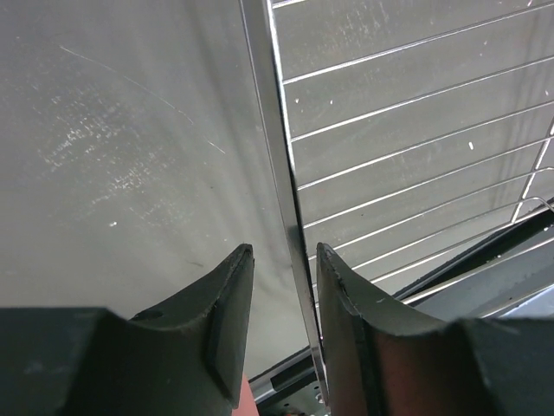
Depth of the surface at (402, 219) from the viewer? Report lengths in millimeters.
271 millimetres
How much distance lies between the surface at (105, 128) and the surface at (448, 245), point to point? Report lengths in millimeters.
291 millimetres
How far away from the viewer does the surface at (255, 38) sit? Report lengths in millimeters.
164 millimetres
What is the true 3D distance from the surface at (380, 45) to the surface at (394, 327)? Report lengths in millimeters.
183 millimetres
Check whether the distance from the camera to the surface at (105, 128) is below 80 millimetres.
no
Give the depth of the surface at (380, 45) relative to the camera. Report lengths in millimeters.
184 millimetres
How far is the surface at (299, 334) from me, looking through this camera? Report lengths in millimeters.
323 millimetres
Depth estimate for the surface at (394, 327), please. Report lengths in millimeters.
39 millimetres
